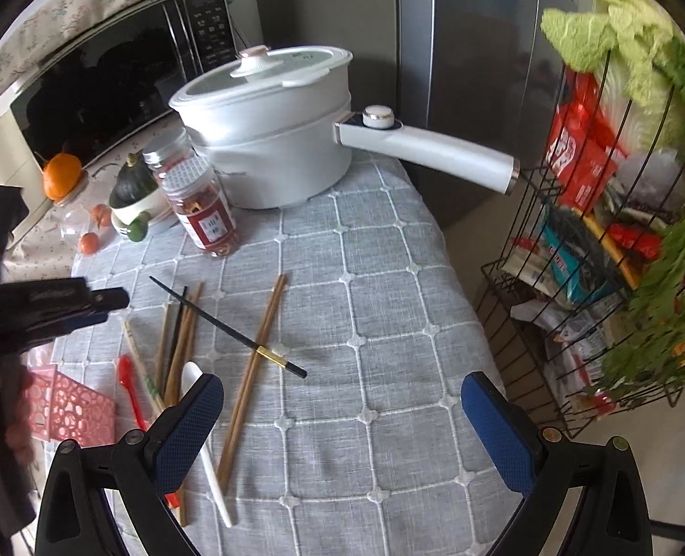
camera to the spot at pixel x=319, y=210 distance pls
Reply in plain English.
Seen from the camera, the spot at pixel x=319, y=210 lies at a depth of 36.0 cm.
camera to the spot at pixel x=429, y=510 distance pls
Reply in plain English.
Seen from the camera, the spot at pixel x=429, y=510 lies at a depth of 16.3 cm.
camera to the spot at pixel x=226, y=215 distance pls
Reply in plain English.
Seen from the camera, the spot at pixel x=226, y=215 lies at a depth of 29.8 cm.
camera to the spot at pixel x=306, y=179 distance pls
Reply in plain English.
Seen from the camera, the spot at pixel x=306, y=179 lies at a depth of 33.5 cm.
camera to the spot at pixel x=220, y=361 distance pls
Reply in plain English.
Seen from the camera, the spot at pixel x=220, y=361 lies at a depth of 25.6 cm.
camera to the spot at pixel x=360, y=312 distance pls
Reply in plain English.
Seen from the camera, the spot at pixel x=360, y=312 lies at a depth of 27.5 cm.
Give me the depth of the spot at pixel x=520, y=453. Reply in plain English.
The range from the camera to the spot at pixel x=520, y=453 is 5.8 cm.
